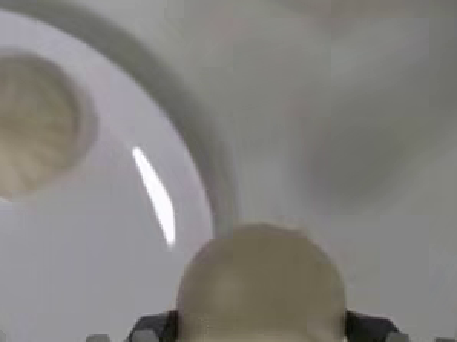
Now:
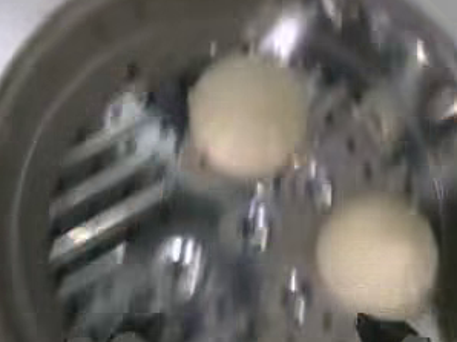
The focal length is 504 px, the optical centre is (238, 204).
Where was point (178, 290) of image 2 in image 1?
out of view
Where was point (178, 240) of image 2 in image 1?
out of view
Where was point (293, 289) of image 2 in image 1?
out of view
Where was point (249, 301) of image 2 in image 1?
out of view
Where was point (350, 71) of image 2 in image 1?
out of view
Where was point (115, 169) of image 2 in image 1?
out of view
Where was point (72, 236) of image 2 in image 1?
out of view
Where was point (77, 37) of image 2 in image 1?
out of view
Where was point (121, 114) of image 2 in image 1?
out of view
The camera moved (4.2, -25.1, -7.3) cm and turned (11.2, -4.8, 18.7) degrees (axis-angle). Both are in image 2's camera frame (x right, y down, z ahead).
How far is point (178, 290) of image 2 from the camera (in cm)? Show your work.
Match in image 1: out of view, so can't triangulate
Depth ~ 31.6 cm
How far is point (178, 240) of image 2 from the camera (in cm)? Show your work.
Match in image 1: out of view, so can't triangulate
Depth ~ 32.0 cm
